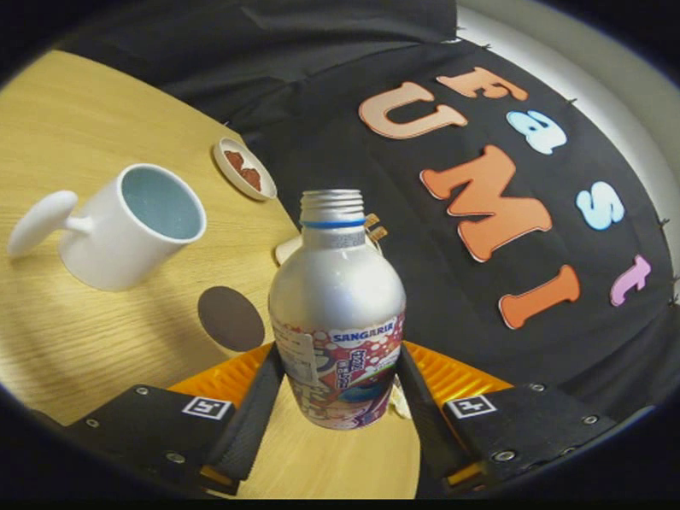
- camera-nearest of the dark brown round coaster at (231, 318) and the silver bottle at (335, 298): the silver bottle
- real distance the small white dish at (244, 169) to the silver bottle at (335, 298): 52cm
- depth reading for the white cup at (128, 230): 12cm
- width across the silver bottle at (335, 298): 6cm
